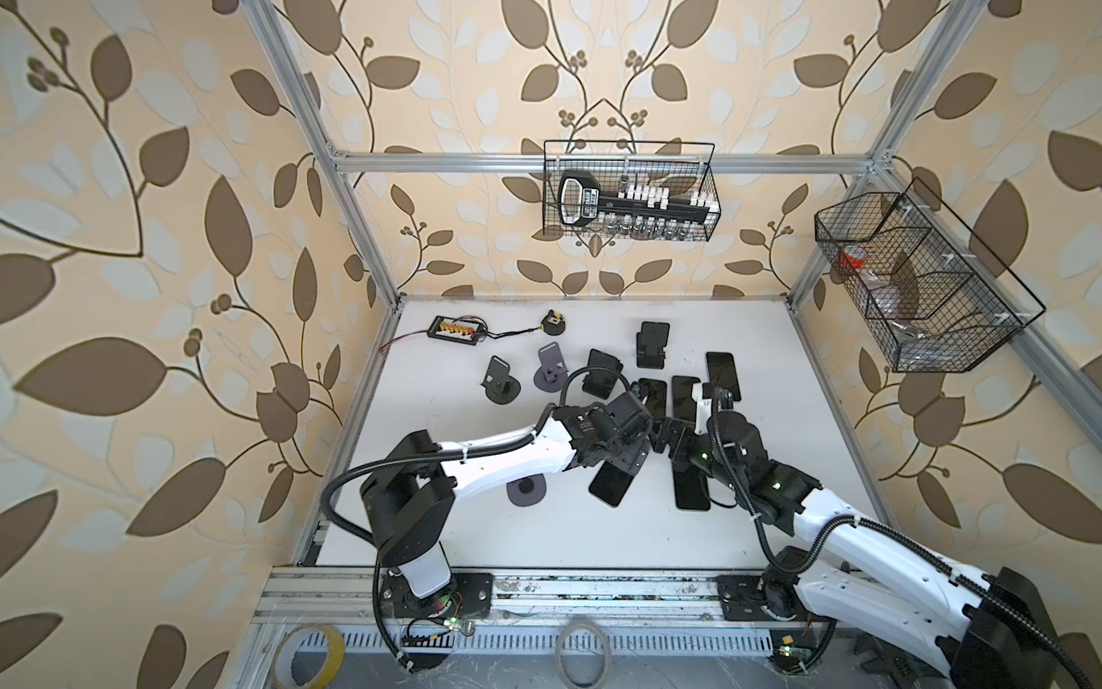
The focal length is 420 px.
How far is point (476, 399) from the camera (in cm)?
101.9
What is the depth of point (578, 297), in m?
1.275
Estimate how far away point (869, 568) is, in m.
0.493
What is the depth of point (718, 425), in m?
0.594
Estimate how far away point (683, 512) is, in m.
0.856
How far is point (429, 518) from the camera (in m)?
0.429
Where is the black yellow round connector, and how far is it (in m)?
(551, 318), 1.144 m
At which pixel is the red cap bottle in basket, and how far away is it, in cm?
(854, 255), 89.5 cm
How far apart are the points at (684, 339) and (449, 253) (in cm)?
67.9
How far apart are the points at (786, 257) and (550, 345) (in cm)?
70.0
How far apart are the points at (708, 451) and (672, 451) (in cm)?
5.9
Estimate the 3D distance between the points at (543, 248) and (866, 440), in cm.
91.5
